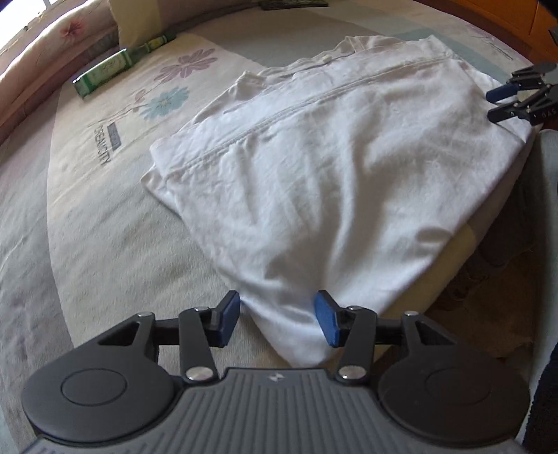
Pixel (168, 181) and pixel (340, 211): which one is nearer to the camera?
[A] pixel (168, 181)
[B] pixel (340, 211)
Answer:
B
Pixel (337, 96) and pixel (349, 199): which one is nearer to the camera?
[A] pixel (349, 199)
[B] pixel (337, 96)
Answer:
A
So how far away from us is pixel (228, 219) in this picture?
[A] 9 cm
[B] 18 cm
[C] 36 cm
Answer:
B
Check whether the distance from the camera to pixel (465, 183) is below 13 cm.
[A] Yes
[B] No
Answer:
B
Let me check the distance from pixel (192, 217) to pixel (337, 96).
[A] 18 cm
[B] 9 cm
[C] 2 cm
[D] 5 cm
Answer:
A
If I drew a straight line from pixel (168, 181) to pixel (340, 211), how long would it be?
[A] 10 cm
[B] 14 cm
[C] 20 cm
Answer:
B
How far is pixel (192, 217) from me, looking through this camera?
[A] 19 cm
[B] 11 cm
Answer:
A
Taking depth into account, what's the distance between pixel (465, 183) and pixel (349, 199)?
[A] 7 cm
[B] 12 cm
Answer:
B
